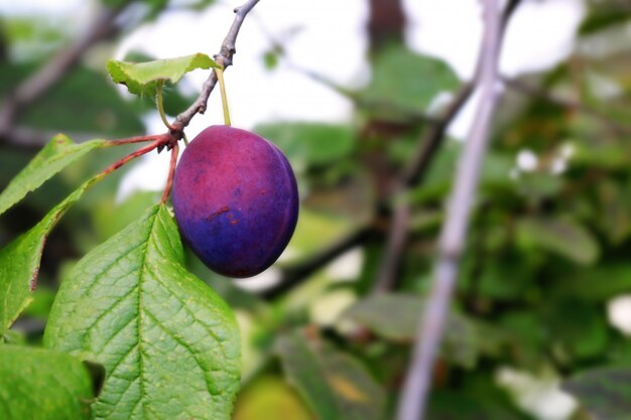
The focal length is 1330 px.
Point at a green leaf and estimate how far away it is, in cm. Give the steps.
Position in the image: (155, 72)
Endpoints: (112, 79), (215, 62)
Size in pixels = sqrt((215 - 112)^2 + (79 - 62)^2) = 104 px
Actual size ≈ 2.9 cm
Depth = focal length * actual size / size in pixels = 1330 * 2.9 / 104 = 37.1 cm
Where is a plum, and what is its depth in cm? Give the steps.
Position in the image: (235, 200)
Endpoints: (221, 126), (249, 275)
Size in pixels = sqrt((249 - 221)^2 + (275 - 126)^2) = 152 px
Actual size ≈ 4.5 cm
Depth = focal length * actual size / size in pixels = 1330 * 4.5 / 152 = 39.4 cm
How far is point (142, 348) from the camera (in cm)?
37.3
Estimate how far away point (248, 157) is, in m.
0.396
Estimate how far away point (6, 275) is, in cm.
40.2
